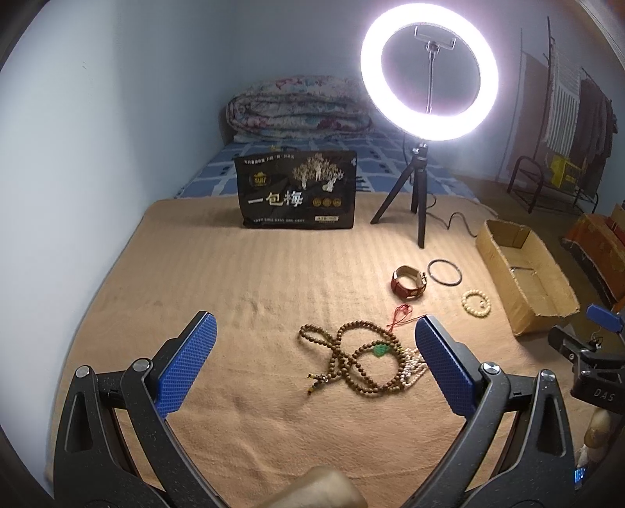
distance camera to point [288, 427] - 21.3 centimetres
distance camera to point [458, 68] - 27.1 centimetres
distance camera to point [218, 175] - 77.7 centimetres
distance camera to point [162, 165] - 59.1 centimetres
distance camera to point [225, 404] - 22.9 centimetres
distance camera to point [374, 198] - 60.6 centimetres
